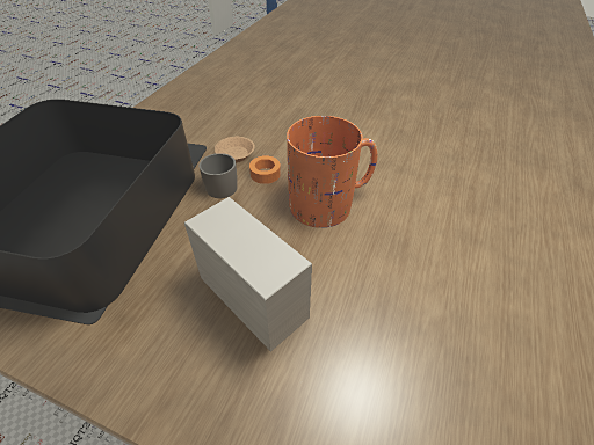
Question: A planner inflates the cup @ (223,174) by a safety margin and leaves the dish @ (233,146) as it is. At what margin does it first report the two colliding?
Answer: 29 millimeters.

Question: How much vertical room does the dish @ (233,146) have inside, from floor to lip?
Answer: 12 millimeters.

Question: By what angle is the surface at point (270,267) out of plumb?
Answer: 90°.

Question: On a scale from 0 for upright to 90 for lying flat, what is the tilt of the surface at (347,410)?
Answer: 90°.

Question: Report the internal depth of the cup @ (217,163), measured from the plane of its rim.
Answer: 39 millimeters.

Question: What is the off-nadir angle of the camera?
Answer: 44°.

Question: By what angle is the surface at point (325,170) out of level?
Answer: 90°.

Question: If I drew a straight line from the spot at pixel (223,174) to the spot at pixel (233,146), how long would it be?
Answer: 140 millimeters.

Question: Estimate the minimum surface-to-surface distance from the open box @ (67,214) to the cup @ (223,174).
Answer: 22 millimeters.

